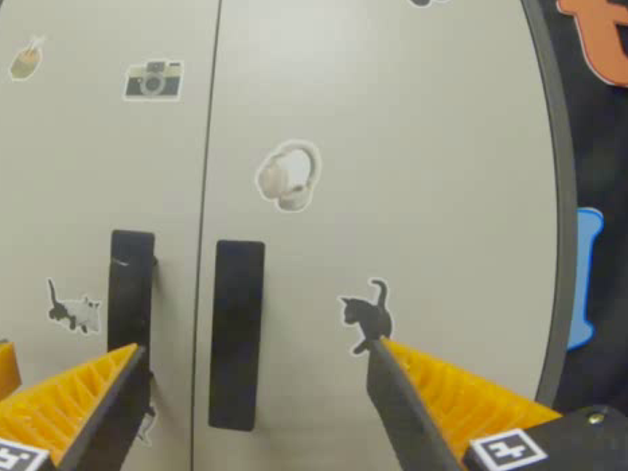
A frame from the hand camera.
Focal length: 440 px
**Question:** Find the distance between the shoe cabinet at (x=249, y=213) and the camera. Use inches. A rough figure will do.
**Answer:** 11in.

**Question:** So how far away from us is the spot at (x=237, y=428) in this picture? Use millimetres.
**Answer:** 254mm.

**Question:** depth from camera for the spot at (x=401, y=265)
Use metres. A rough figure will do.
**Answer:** 0.28m.

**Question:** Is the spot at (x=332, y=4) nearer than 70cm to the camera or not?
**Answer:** Yes.

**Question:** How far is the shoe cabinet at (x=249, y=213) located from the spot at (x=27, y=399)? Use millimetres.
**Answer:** 203mm.

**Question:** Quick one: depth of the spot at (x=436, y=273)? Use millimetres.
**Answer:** 276mm.

